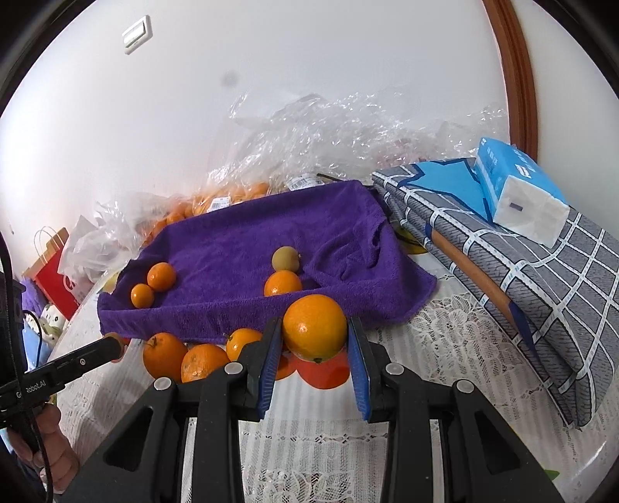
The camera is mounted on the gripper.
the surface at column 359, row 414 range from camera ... 12.1 cm
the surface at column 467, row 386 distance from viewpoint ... 6.2 cm
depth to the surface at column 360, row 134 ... 36.8 cm
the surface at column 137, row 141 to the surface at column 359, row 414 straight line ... 67.4 cm
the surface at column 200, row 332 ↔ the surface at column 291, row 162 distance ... 31.4 cm
